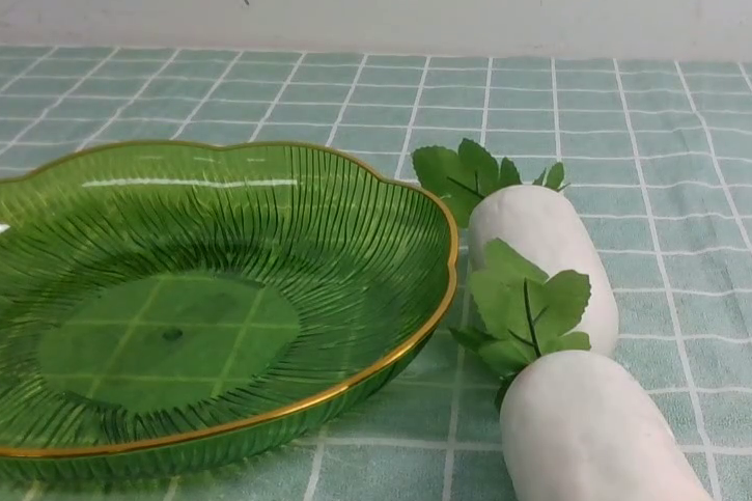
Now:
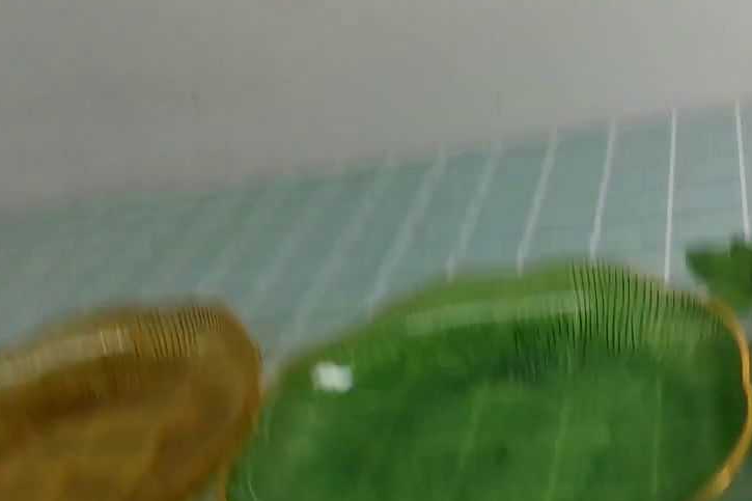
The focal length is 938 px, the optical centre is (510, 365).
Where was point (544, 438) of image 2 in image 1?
[227, 320]
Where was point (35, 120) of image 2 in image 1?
out of view
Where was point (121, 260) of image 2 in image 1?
out of view
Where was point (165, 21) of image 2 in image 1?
out of view
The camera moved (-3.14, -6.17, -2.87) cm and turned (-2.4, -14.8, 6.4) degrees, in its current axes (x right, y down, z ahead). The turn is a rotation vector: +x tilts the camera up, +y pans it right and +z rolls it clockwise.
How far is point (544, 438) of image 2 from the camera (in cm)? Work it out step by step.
In image 1: (227, 320)
Lens distortion: small
With the camera's turn undone = (227, 320) rotated by (2.4, 14.8, -6.4) degrees = (471, 301)
Parallax in y = 301 − 438 = -137 px
Pixels from centre = 301 − 365 = -64 px
Depth = (focal length × move down − pixels from centre × move ahead) ÷ parallax = (938 × (-6.17) − (-64) × (-2.87)) ÷ (-137) = (-5787.46 − 183.68) ÷ (-137) = -5971.14 ÷ (-137) = 43.6 cm
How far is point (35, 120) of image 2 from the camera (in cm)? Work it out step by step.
In image 1: out of view, so can't triangulate
Depth by eye ≈ 79.3 cm
